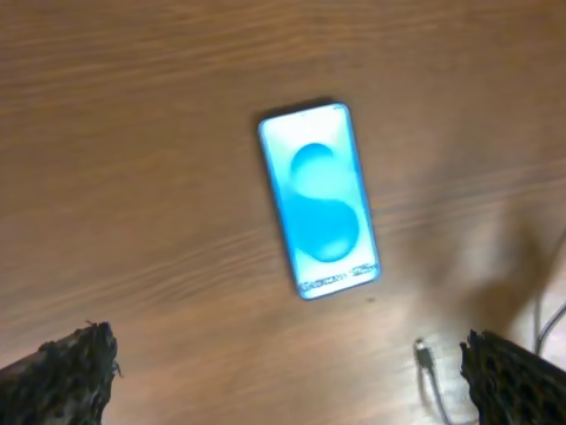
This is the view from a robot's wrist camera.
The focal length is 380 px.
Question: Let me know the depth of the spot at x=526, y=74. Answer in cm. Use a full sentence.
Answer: Looking through the camera, the spot at x=526, y=74 is about 34.9 centimetres away.

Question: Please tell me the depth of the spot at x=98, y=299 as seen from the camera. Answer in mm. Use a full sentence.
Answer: The distance between the lens and the spot at x=98, y=299 is 310 millimetres.

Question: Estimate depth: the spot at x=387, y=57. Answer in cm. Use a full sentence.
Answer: From the lens, the spot at x=387, y=57 is about 32.4 centimetres away.

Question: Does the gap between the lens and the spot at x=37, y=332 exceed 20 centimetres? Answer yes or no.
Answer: yes

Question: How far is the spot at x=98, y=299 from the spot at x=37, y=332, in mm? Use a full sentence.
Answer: The direct distance between the spot at x=98, y=299 and the spot at x=37, y=332 works out to 52 millimetres.

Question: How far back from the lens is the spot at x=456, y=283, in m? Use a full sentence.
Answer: Measured from the camera, the spot at x=456, y=283 is 0.366 metres away.

